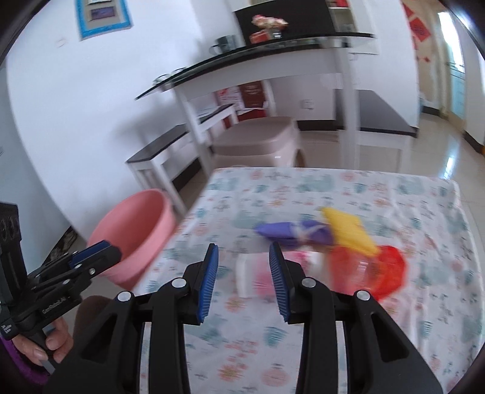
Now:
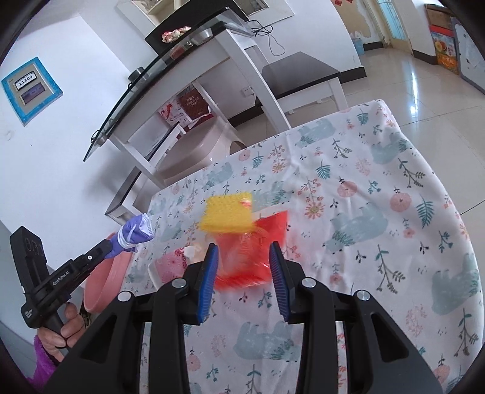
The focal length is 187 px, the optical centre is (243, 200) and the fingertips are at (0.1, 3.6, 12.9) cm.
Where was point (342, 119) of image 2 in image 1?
[429, 185]
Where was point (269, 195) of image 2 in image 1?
[374, 225]
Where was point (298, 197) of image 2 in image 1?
[398, 236]
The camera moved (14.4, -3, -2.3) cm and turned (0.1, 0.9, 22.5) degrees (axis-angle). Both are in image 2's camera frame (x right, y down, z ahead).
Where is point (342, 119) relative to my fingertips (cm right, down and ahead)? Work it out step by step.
Match in image 1: (429, 185)
Lens distortion: too large to triangulate
Depth ≈ 22.9 cm
Right of the camera ≈ 14.7 cm
Down from the camera ≈ -11.9 cm
Offset = (right, down, depth) − fingertips = (14.7, -11.9, 22.9) − (0.1, 3.6, 12.9) = (14.6, -15.5, 10.0) cm
Would the fingertips close on that exact spot? no
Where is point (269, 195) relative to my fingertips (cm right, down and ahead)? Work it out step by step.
Match in image 1: (374, 225)
Lens distortion: too large to triangulate
Depth ≈ 23.5 cm
Right of the camera = (x − centre x) × depth ÷ focal length = (269 − 243) × 23.5 ÷ 187 = 3.3 cm
Down from the camera = (y − centre y) × depth ÷ focal length = (195 − 200) × 23.5 ÷ 187 = -0.6 cm
Offset = (right, down, depth) − fingertips = (3.3, -0.6, 23.5) − (0.1, 3.6, 12.9) = (3.2, -4.2, 10.6) cm
Would the fingertips close on that exact spot? no
